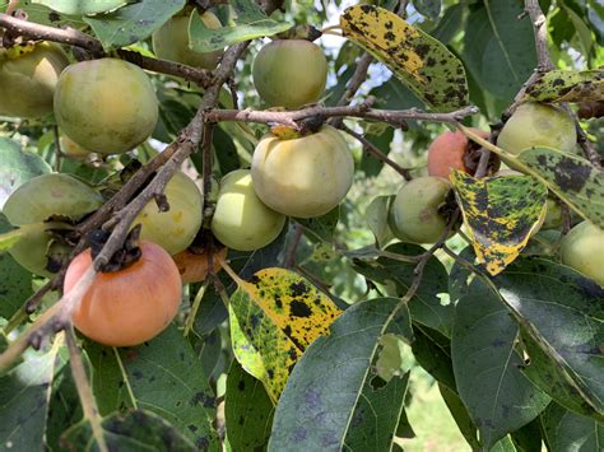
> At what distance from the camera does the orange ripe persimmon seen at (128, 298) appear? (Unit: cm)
about 37.8 cm
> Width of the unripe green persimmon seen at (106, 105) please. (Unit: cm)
about 4.2 cm
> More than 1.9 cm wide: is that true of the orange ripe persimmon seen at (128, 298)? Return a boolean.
true
